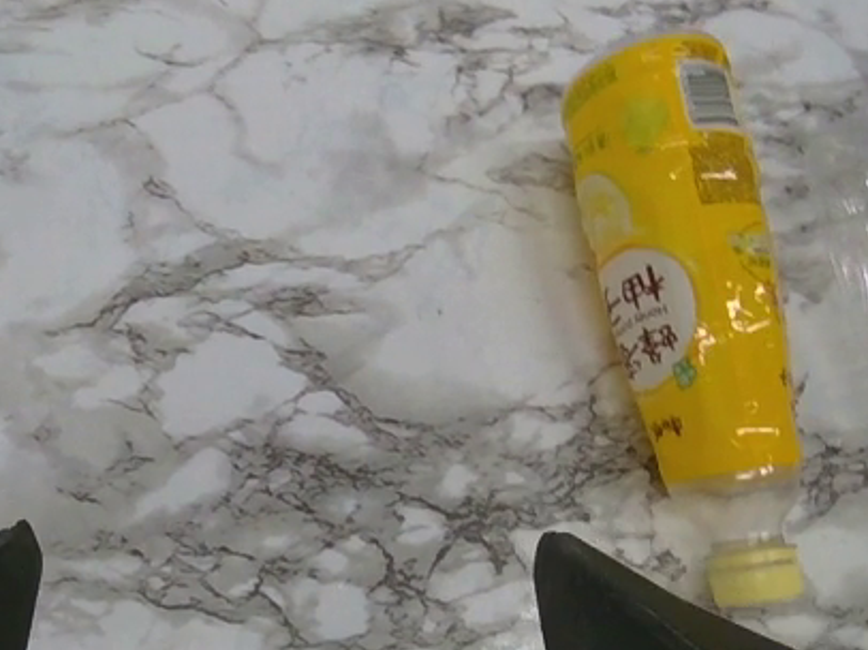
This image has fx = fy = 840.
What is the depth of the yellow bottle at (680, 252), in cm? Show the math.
Real size ~ 21.8 cm
Edge pixels: (638, 38), (751, 604)
Apparent size = sqrt((751 - 638)**2 + (604 - 38)**2) = 577 px
Depth = focal length * real size / apparent size = 840 * 21.8 / 577 = 31.7 cm
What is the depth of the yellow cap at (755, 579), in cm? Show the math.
Real size ~ 2.0 cm
Edge pixels: (752, 548), (758, 605)
Apparent size = sqrt((758 - 752)**2 + (605 - 548)**2) = 57 px
Depth = focal length * real size / apparent size = 840 * 2.0 / 57 = 29.5 cm
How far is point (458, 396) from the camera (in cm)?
34.0
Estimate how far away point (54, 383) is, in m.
0.323
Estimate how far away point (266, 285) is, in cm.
34.7
